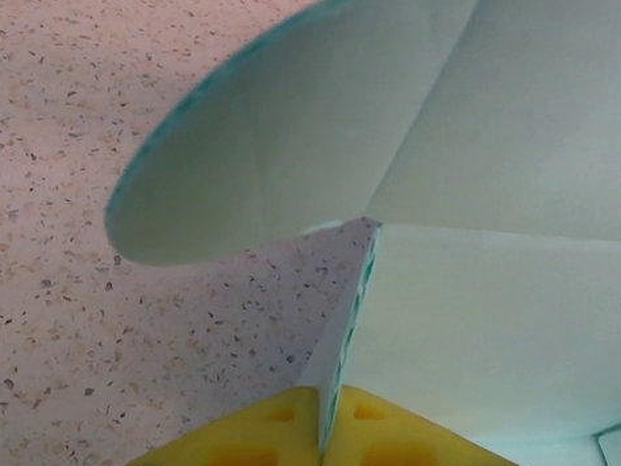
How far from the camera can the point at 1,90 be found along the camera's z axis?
0.232 m

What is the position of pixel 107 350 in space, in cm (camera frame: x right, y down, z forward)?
(-7.4, 4.3, 18.7)

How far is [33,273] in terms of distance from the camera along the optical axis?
0.194 m

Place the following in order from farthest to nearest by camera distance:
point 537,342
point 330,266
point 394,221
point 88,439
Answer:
point 330,266
point 88,439
point 537,342
point 394,221

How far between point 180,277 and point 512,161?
167 mm

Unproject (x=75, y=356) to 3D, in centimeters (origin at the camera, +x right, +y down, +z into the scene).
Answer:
(-8.4, 4.4, 18.3)

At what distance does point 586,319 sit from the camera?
4.48 inches

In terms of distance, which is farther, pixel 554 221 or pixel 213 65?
pixel 213 65

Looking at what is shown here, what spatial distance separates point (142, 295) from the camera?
20.1 cm

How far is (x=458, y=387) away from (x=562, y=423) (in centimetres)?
6.8

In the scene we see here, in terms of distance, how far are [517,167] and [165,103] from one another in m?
0.220

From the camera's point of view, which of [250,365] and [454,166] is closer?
[454,166]

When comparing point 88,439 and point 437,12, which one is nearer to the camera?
point 437,12

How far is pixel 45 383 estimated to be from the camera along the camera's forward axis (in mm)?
176

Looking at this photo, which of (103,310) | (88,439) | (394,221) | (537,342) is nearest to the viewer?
(394,221)

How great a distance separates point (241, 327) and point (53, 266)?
0.076m

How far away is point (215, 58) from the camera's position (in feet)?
0.920

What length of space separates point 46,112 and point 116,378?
5.04 inches

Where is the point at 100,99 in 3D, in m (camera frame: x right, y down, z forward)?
(-0.101, -0.064, 0.245)

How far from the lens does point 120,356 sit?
7.38 inches

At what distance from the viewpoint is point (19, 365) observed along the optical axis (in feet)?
0.580

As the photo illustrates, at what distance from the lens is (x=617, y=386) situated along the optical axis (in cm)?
15.4

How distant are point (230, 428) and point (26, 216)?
0.169 metres
